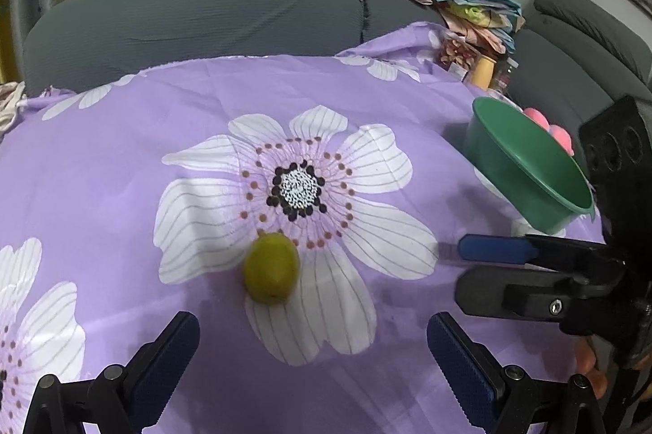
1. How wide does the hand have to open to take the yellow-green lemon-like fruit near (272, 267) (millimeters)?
33mm wide.
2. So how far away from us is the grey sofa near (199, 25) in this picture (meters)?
I'd say 0.380m.
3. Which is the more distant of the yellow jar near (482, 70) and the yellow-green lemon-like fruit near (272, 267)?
the yellow jar
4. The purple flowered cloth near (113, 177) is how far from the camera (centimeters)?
Approximately 20.0cm.
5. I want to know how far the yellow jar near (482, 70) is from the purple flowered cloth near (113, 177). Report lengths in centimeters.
The distance is about 91.3cm.
